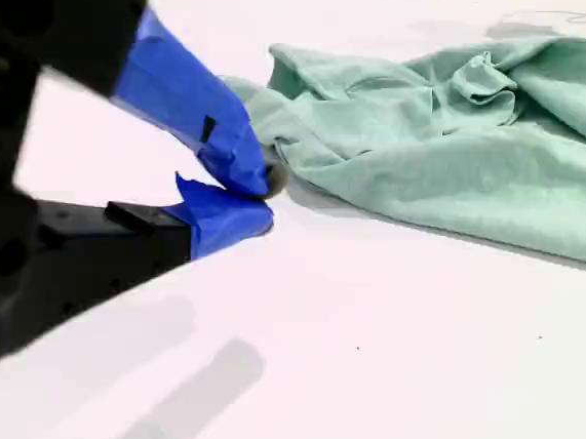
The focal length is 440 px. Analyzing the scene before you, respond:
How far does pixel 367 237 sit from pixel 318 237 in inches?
0.93

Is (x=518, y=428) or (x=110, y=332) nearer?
(x=518, y=428)

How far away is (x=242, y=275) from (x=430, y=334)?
0.08 meters

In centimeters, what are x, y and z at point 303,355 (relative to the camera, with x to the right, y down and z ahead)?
(0.4, 5.1, 15.3)

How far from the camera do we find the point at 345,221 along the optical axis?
0.720 feet

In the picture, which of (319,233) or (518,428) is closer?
(518,428)

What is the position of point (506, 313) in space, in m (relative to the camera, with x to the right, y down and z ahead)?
(0.077, 0.037, 0.158)

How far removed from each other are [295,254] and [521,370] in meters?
0.10

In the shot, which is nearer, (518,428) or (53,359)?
(518,428)

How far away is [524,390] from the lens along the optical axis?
0.437 ft

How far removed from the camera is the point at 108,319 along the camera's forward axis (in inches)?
7.05

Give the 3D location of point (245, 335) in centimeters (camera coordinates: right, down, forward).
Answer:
(-1.7, 4.7, 16.3)

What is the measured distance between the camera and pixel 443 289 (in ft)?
0.56

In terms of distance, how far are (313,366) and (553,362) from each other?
0.250 ft

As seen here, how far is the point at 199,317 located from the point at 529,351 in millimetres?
117

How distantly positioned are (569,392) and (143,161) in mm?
263

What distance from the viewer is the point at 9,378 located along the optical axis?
0.16m

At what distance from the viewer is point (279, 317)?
168mm

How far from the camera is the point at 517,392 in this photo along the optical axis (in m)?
0.13

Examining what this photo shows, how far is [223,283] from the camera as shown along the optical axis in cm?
18.9

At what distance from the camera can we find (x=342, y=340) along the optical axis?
15.6 cm
